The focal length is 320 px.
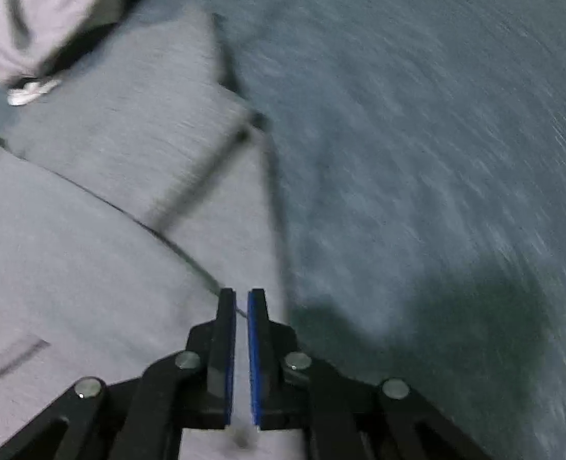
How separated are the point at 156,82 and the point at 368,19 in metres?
0.19

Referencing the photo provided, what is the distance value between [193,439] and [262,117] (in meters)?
0.21

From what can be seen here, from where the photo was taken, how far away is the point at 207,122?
7.57 inches

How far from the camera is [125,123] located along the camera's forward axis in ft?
0.77

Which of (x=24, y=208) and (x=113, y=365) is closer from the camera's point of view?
(x=113, y=365)

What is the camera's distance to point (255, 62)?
0.788ft

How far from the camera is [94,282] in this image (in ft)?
0.64

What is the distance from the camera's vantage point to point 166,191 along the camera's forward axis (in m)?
0.19

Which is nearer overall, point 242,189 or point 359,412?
point 359,412

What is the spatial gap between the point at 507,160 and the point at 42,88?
0.57m

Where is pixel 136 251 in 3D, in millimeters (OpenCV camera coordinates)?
(-95, 15, 194)

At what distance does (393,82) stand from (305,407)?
207mm

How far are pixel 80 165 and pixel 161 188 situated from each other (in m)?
0.12

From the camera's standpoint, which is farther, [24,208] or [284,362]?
[24,208]

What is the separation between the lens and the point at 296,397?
7.2cm

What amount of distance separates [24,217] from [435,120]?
0.38 meters

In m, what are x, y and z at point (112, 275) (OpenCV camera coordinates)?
(-0.115, 0.033, 0.195)

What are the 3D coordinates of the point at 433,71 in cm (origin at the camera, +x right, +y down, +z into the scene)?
(11.2, -11.1, 19.1)

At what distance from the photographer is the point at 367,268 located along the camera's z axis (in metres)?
0.16

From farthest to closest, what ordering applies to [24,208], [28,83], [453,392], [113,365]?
[28,83] > [24,208] > [113,365] > [453,392]

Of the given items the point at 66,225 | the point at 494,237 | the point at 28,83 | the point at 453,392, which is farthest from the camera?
the point at 28,83

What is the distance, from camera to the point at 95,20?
338 millimetres

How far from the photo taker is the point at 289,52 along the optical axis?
23.4 cm
